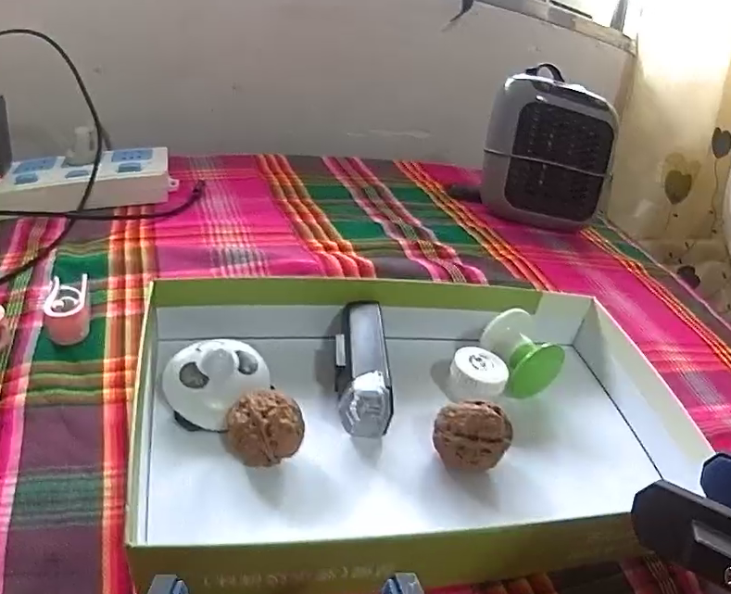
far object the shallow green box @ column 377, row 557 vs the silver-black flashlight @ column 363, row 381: The silver-black flashlight
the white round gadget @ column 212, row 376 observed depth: 221 millimetres
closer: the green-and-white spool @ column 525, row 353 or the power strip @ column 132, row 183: The green-and-white spool
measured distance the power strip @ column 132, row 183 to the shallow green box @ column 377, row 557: 348 millimetres
